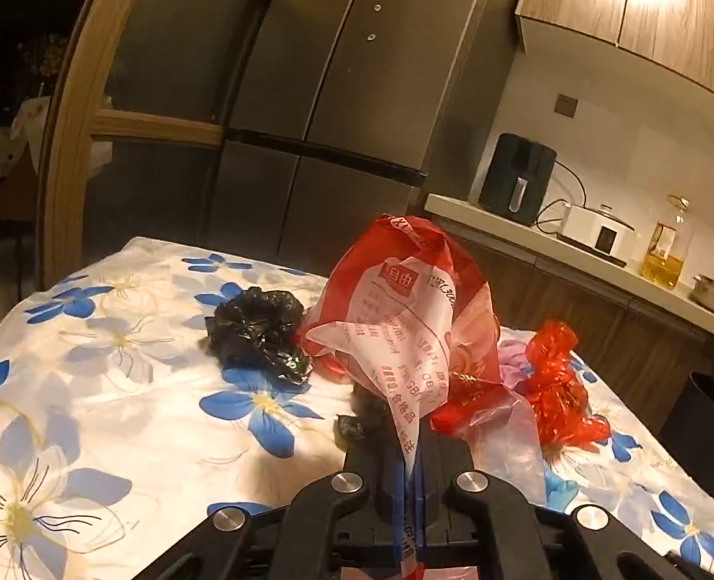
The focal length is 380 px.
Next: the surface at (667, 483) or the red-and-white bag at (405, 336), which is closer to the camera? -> The red-and-white bag at (405, 336)
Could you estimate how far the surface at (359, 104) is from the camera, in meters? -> Approx. 0.952 m
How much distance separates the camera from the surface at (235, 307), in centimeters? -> Approx. 30.6 cm
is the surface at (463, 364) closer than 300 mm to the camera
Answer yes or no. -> Yes
